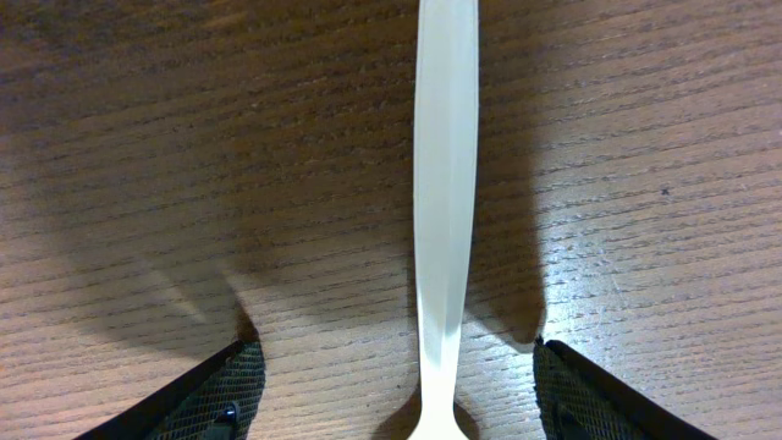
The in-plane displacement between the gripper axis and the white spoon at [446, 75] amounts to 1.0 centimeters right and 6.5 centimeters up.
The picture puts the white spoon at [446, 75] at a depth of 6.7 centimeters.
